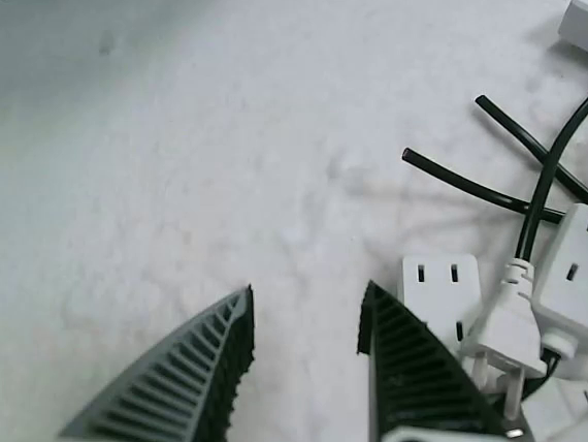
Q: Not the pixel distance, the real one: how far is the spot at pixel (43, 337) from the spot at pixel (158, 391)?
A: approximately 0.138 meters
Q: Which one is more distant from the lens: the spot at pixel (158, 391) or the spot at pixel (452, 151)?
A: the spot at pixel (452, 151)
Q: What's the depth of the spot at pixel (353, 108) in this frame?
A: approximately 0.218 meters
